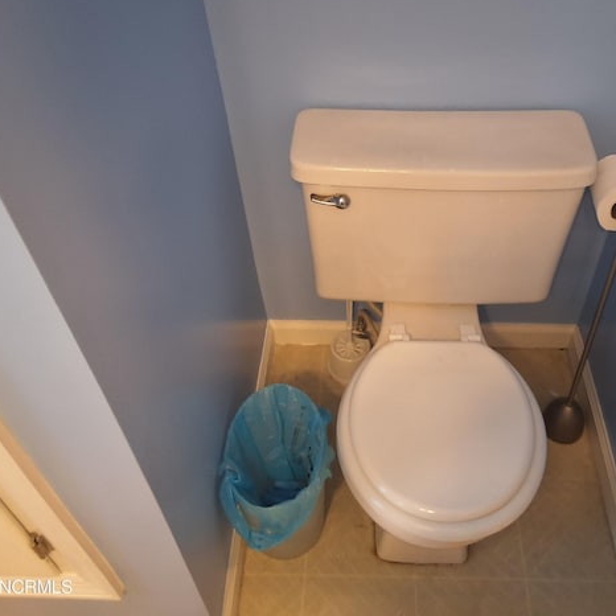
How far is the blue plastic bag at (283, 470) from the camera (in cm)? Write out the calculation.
Opposite edges: (290, 385), (261, 552)
Real size ~ 36.3 cm
Apparent size = sqrt((290 - 261)**2 + (552 - 385)**2) = 169 px
Focal length ~ 610 px
Distance = focal length * real size / apparent size = 610 * 36.3 / 169 = 131.0 cm
